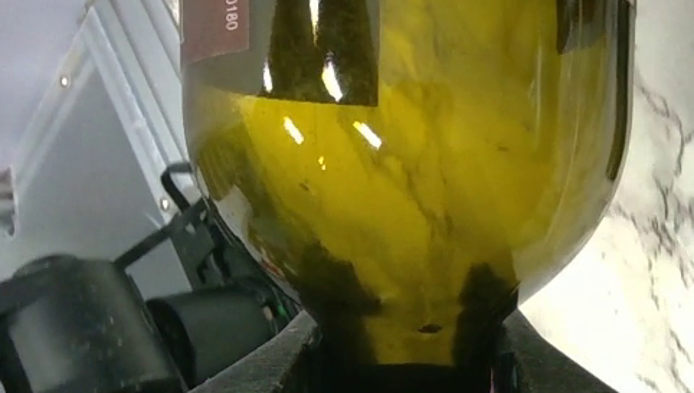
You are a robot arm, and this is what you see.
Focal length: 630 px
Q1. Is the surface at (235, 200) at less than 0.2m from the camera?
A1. yes

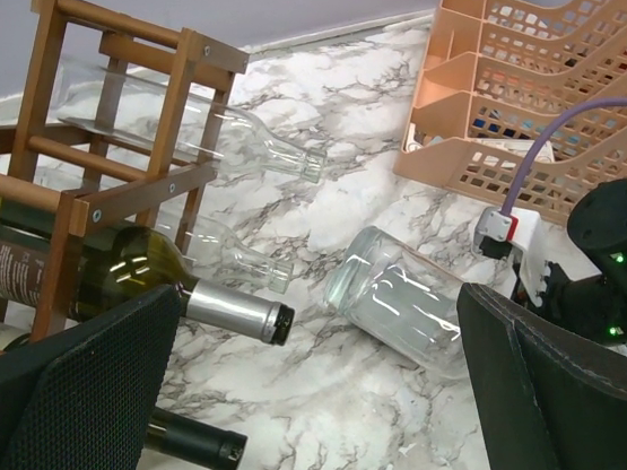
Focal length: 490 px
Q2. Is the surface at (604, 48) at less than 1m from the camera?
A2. yes

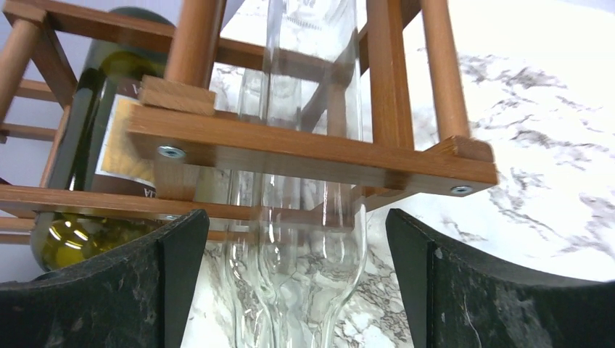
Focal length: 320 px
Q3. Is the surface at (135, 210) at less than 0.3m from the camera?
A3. yes

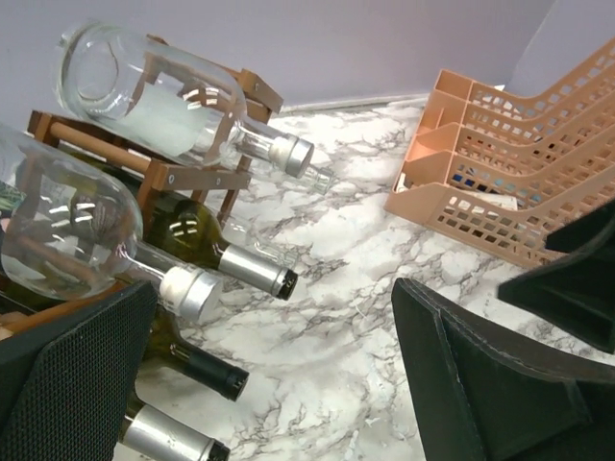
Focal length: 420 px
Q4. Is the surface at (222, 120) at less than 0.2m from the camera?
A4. no

